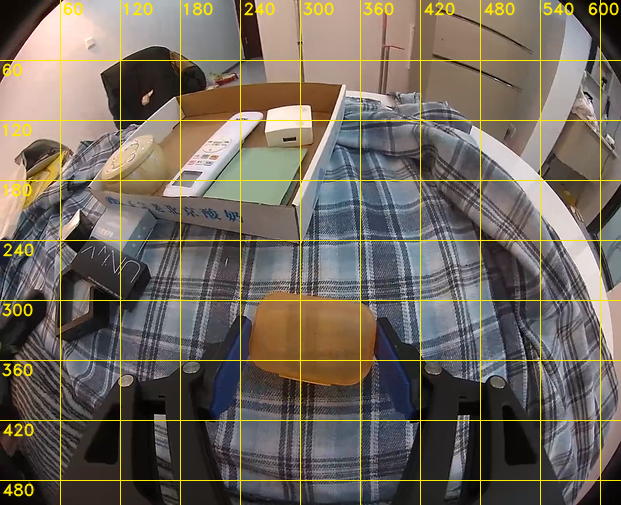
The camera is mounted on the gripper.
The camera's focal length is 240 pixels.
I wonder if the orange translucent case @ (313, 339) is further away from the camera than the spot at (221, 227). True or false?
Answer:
false
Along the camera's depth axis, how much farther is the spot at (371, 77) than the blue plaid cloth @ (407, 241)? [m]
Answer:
It's 0.991 metres farther away.
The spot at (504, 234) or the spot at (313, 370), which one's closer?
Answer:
Going with the spot at (313, 370).
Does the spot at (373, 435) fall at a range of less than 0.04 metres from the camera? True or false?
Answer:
false
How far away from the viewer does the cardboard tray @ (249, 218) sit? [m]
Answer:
0.143 metres from the camera.
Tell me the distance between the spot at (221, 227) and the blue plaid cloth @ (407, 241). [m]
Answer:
About 0.134 metres apart.
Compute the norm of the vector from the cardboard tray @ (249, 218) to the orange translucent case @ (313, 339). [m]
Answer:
Approximately 0.083 metres.
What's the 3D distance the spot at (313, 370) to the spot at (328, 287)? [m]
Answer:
That's roughly 0.054 metres.
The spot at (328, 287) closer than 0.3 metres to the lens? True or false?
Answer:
true
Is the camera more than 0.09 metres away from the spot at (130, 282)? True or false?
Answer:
true
